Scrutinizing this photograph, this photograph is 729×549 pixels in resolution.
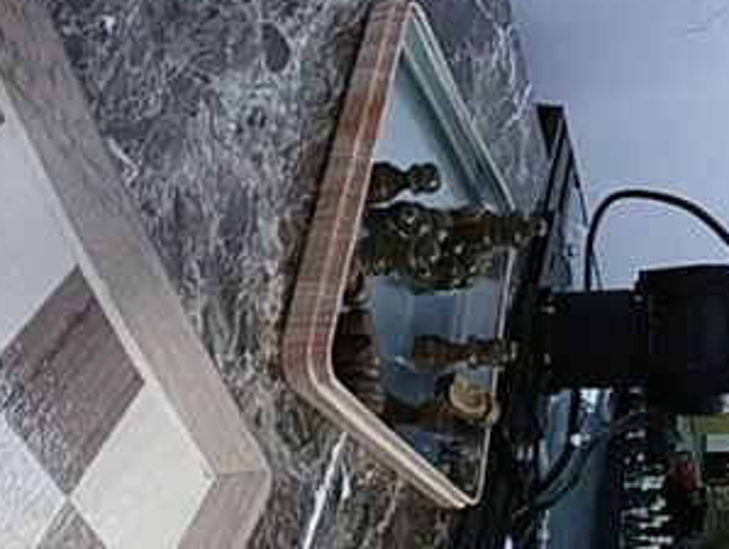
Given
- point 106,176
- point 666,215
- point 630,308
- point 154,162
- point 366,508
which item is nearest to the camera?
point 106,176

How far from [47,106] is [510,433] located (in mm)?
361

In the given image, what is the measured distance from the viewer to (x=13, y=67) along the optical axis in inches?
5.21

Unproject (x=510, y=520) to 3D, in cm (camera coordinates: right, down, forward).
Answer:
(8.6, 14.9, 48.6)

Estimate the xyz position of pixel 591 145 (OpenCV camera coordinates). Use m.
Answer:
(0.188, -0.106, 0.673)

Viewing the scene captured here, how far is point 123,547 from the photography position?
0.511 feet

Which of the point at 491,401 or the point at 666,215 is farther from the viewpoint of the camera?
the point at 666,215

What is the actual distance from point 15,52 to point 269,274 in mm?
133

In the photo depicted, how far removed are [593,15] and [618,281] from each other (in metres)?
0.27

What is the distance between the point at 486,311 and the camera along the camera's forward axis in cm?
44.3

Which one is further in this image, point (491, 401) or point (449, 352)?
point (491, 401)

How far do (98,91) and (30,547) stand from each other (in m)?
0.10

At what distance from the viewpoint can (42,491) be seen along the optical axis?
0.14m

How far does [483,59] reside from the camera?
0.47 m

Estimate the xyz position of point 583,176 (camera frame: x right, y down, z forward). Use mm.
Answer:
(188, -83, 697)

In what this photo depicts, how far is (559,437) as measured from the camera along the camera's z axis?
568 mm

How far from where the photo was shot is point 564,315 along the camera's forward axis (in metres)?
0.50

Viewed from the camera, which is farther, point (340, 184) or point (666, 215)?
point (666, 215)

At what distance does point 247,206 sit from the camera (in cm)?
24.6

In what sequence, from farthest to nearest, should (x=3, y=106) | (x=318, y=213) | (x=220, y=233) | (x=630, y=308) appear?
(x=630, y=308) → (x=318, y=213) → (x=220, y=233) → (x=3, y=106)

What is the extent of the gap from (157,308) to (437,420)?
0.15 meters

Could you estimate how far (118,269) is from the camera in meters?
0.16
